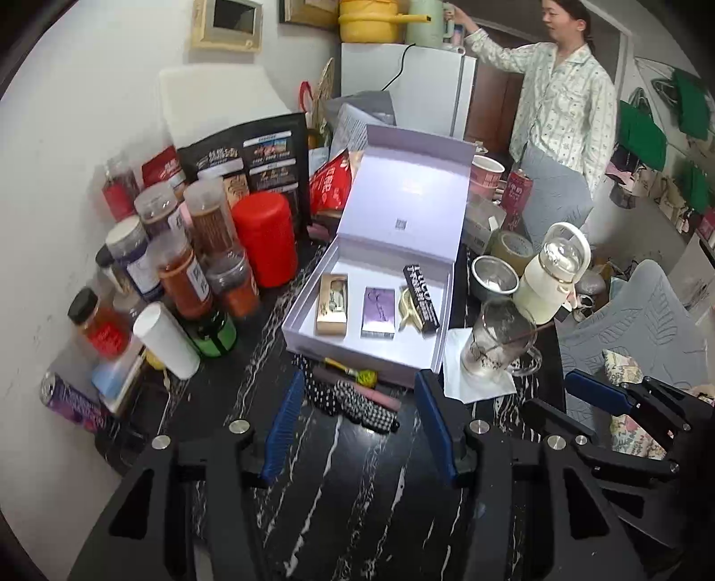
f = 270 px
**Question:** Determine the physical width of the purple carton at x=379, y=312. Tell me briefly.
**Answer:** I'd say 5.1 cm.

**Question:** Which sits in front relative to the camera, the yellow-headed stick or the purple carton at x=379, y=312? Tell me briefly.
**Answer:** The yellow-headed stick is closest.

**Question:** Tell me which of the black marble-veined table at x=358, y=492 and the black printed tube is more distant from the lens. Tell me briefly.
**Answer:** The farther one is the black printed tube.

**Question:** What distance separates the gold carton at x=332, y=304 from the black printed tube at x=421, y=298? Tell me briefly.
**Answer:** Roughly 14.4 cm in a straight line.

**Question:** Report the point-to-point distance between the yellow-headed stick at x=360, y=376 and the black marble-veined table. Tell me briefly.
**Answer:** Somewhere around 15.8 cm.

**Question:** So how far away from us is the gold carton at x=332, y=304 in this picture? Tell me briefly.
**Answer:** The gold carton at x=332, y=304 sits about 41.7 cm away.

